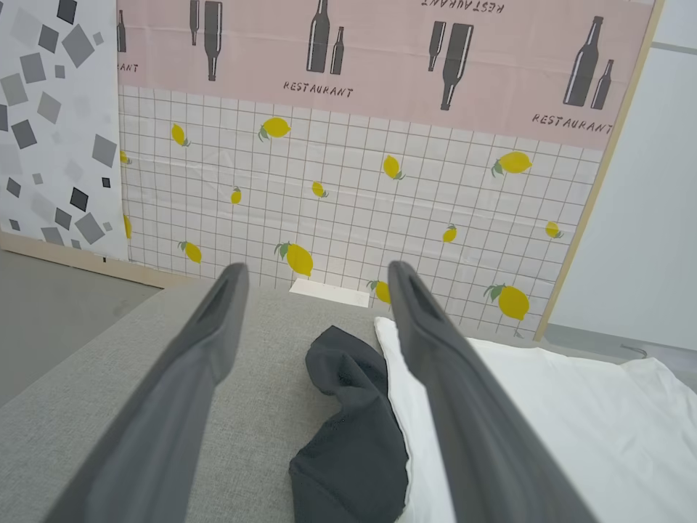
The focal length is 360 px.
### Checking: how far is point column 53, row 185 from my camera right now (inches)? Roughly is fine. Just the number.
41

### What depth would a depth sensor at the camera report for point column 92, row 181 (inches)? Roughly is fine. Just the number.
40

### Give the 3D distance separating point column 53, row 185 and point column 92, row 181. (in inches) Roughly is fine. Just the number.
7

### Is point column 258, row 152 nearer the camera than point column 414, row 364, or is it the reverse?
point column 414, row 364

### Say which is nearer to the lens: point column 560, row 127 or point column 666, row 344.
point column 560, row 127

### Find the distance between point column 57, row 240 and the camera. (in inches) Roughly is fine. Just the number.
44

